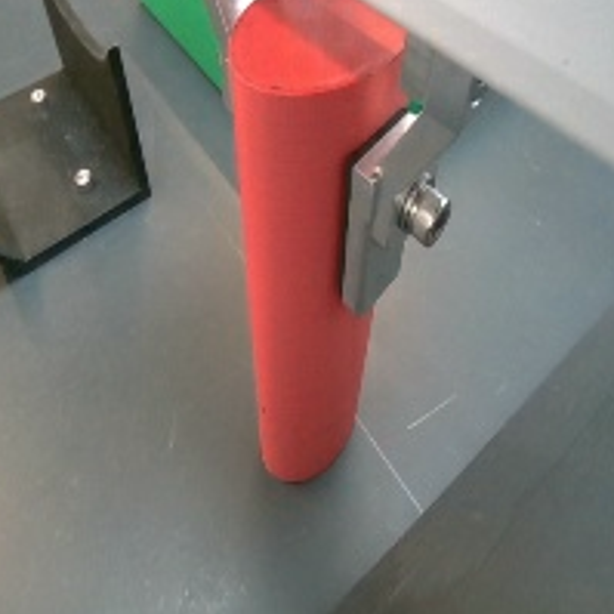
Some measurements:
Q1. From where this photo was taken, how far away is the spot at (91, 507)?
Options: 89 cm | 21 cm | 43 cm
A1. 21 cm

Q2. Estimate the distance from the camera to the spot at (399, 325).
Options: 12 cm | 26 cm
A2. 26 cm

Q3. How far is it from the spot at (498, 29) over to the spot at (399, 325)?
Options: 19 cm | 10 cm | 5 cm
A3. 19 cm

